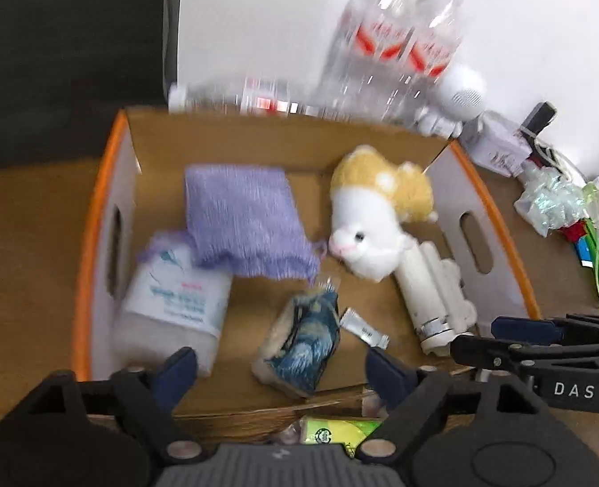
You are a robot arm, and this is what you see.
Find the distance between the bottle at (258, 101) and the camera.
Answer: In camera coordinates, the bottle at (258, 101) has a depth of 28.9 cm.
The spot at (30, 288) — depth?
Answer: The distance from the camera to the spot at (30, 288) is 19.7 cm.
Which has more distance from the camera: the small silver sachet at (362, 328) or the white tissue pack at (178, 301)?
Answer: Depth comparison of the white tissue pack at (178, 301) and the small silver sachet at (362, 328): the farther is the small silver sachet.
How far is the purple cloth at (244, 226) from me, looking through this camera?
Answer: The purple cloth at (244, 226) appears at a camera distance of 21.9 cm.
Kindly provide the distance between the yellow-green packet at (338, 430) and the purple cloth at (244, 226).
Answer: The distance of the yellow-green packet at (338, 430) from the purple cloth at (244, 226) is about 14.6 cm.
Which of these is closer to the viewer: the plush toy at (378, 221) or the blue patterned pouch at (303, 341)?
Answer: Looking at the plush toy at (378, 221) and the blue patterned pouch at (303, 341), what sits nearer the lens is the blue patterned pouch.
